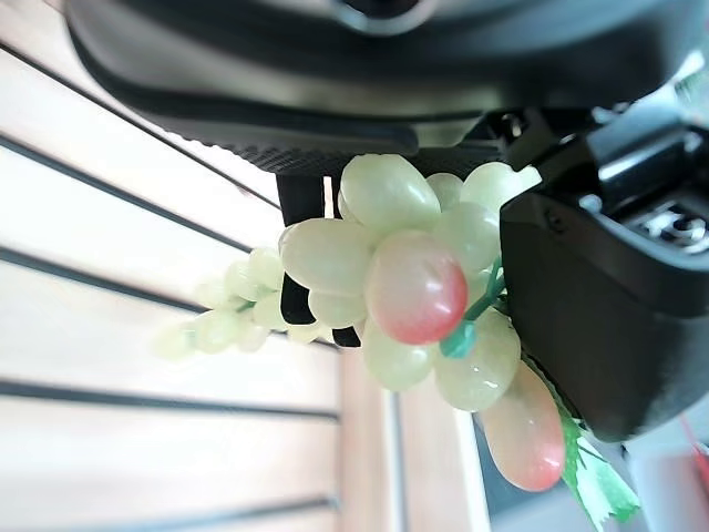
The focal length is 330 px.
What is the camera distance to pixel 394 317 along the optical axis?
0.235 ft

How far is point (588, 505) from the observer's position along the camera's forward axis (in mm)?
87

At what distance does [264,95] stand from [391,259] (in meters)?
0.037

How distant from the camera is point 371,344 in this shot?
0.284 ft

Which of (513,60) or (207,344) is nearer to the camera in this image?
(513,60)

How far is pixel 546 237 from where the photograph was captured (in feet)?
0.206

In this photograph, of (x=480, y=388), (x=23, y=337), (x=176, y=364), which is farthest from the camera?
(x=176, y=364)

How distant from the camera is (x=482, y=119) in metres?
0.061

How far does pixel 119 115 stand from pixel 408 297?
32.7cm

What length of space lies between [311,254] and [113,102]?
1.006ft

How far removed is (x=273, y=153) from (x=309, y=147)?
1.9 cm

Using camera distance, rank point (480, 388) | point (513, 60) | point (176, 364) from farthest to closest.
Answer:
point (176, 364), point (480, 388), point (513, 60)

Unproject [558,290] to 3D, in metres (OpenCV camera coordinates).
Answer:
(0.036, 0.003, 0.066)

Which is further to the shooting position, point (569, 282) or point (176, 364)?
point (176, 364)

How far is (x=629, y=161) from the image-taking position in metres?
0.052

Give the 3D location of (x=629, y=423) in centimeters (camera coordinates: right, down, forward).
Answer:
(5.0, 2.9, 6.7)

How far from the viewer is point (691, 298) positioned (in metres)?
0.048

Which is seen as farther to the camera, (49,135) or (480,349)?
(49,135)

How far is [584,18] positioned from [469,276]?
0.052 m

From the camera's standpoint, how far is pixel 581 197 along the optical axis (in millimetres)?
57

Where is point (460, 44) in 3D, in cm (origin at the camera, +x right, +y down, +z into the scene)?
(1.1, -3.0, 4.3)

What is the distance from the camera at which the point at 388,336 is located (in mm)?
81

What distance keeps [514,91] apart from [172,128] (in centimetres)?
5.9
